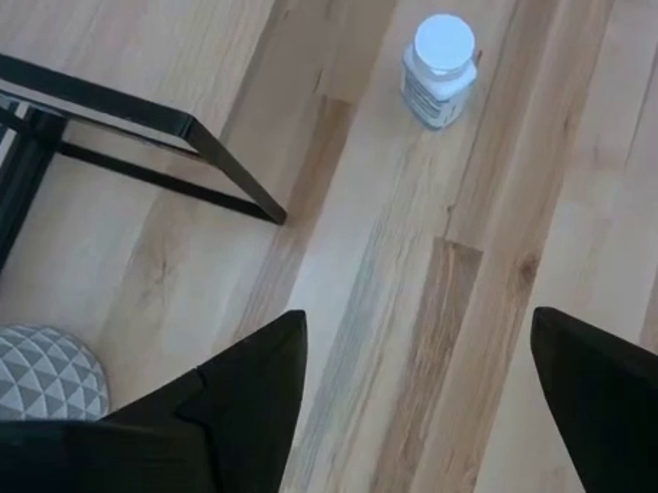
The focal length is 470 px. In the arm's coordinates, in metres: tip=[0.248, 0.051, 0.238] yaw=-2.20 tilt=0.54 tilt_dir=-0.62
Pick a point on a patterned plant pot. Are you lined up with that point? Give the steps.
Patterned plant pot: at (16, 373)
Going straight down, the gripper lands at: (393, 338)
Error right in the picture: about -0.223 m
Error up in the picture: about -0.020 m
Picture right, in the arm's axes = (cos(yaw), sin(yaw)) = (cos(-2.20), sin(-2.20)) = (-0.589, -0.808)
Picture up, in the arm's axes = (-sin(yaw), cos(yaw)) = (0.808, -0.589)
Move = error right * picture right + error up * picture up = -0.223 * (-0.589, -0.808) + (-0.020) * (0.808, -0.589) = (0.115, 0.192) m
New position = tip + move = (0.248, 0.051) + (0.115, 0.192) = (0.363, 0.243) m
Distance to move = sqrt(0.115^2 + 0.192^2) = 0.224 m
Lined up (within 0.02 m)? 0.224 >= 0.02, so no
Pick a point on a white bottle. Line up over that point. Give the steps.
White bottle: at (439, 68)
Going straight down, the gripper lands at: (393, 338)
Error right in the picture: about 0.030 m
Error up in the picture: about 0.169 m
Picture right, in the arm's axes = (cos(yaw), sin(yaw)) = (cos(-2.20), sin(-2.20)) = (-0.589, -0.808)
Picture up, in the arm's axes = (-sin(yaw), cos(yaw)) = (0.808, -0.589)
Move = error right * picture right + error up * picture up = 0.030 * (-0.589, -0.808) + 0.169 * (0.808, -0.589) = (0.119, -0.124) m
New position = tip + move = (0.248, 0.051) + (0.119, -0.124) = (0.367, -0.073) m
Distance to move = sqrt(0.119^2 + (-0.124)^2) = 0.172 m
Lined up to begin with (within 0.02 m)? 0.172 >= 0.02, so no
